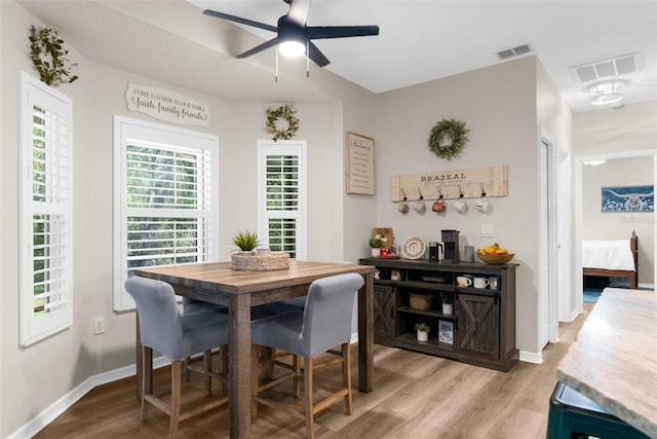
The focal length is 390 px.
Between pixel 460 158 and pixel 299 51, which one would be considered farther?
pixel 460 158

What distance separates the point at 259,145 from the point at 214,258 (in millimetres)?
1233

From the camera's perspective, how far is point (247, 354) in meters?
2.04

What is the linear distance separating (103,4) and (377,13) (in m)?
1.80

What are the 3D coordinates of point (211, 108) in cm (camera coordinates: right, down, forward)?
(-113, -108, 382)

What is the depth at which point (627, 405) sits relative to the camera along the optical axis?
0.67 meters

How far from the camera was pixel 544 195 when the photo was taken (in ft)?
12.9

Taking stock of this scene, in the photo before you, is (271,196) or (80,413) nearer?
(80,413)

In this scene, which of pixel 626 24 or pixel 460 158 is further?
pixel 460 158

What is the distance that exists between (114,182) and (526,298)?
12.1 feet

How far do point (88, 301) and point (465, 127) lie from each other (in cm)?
368

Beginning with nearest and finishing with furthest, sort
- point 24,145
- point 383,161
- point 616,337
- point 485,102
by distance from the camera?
point 616,337 < point 24,145 < point 485,102 < point 383,161

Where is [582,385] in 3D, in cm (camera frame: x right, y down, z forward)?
(49, 32, 76)

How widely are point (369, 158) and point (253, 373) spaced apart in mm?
2716

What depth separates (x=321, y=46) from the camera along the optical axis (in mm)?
3451

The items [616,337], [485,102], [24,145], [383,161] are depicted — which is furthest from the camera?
[383,161]

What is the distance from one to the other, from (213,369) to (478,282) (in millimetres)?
2412

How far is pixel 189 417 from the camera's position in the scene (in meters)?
2.43

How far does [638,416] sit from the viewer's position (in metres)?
0.64

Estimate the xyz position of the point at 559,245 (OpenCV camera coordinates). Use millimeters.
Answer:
(2704, 300, 4586)

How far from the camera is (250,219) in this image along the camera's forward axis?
4035 millimetres

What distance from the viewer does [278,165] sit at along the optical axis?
4121mm

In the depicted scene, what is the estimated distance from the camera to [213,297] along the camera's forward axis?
216 cm
